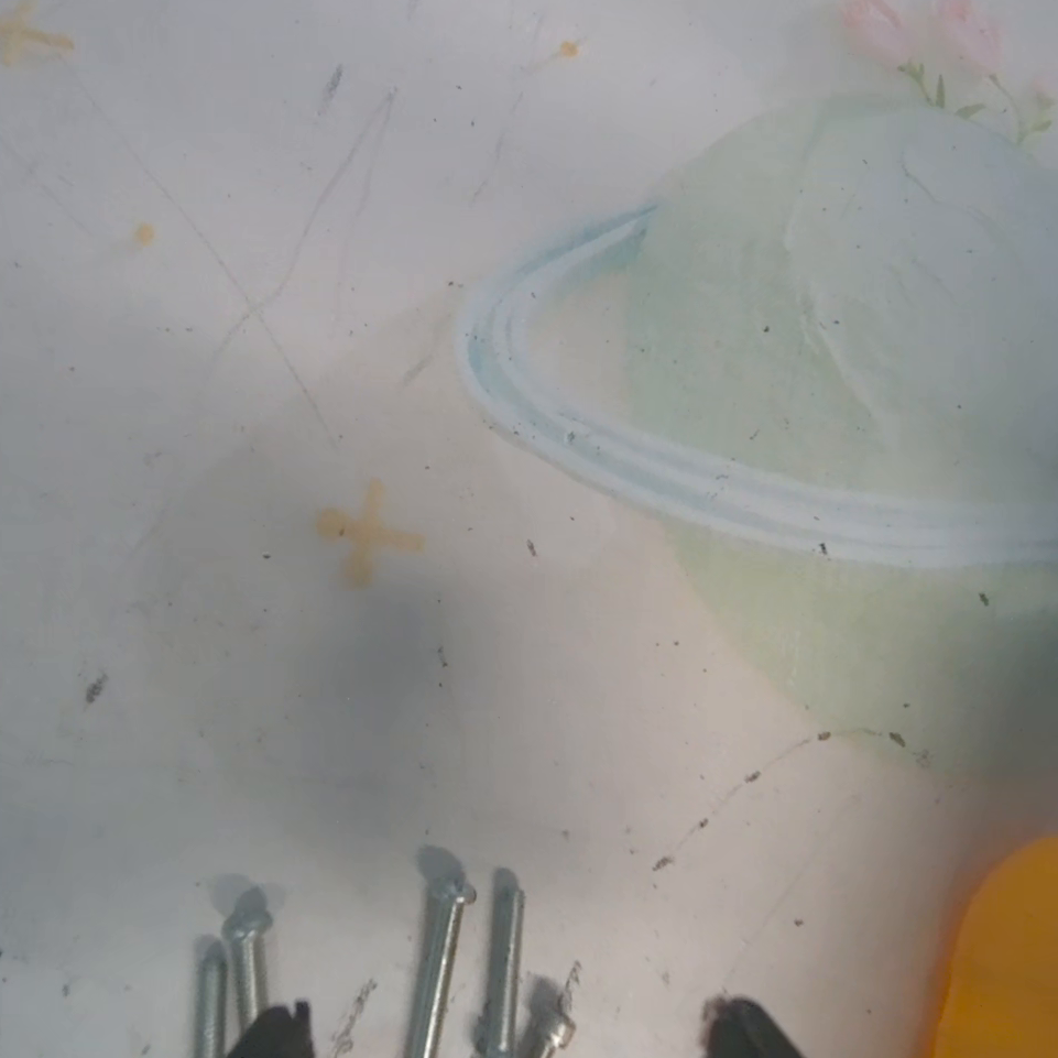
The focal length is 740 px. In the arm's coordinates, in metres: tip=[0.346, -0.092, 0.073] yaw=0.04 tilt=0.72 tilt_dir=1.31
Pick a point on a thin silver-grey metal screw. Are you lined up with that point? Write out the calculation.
Thin silver-grey metal screw: pixel (446, 893)
Where the gripper would land, going straight down: (432, 918)
Gap right in the picture: about 0.003 m
Gap up in the picture: about 0.005 m
Picture right, in the arm's axes = (cos(yaw), sin(yaw)) = (cos(0.04), sin(0.04)) = (0.999, 0.040)
Picture up, in the arm's axes = (-sin(yaw), cos(yaw)) = (-0.040, 0.999)
Move = gap right * picture right + gap up * picture up = 0.003 * (0.999, 0.040) + 0.005 * (-0.040, 0.999) = (0.003, 0.005) m
New position = tip + move = (0.346, -0.092) + (0.003, 0.005) = (0.349, -0.087) m
Distance to move = sqrt(0.003^2 + 0.005^2) = 0.006 m
Lined up (within 0.02 m)? 0.006 < 0.02, so yes
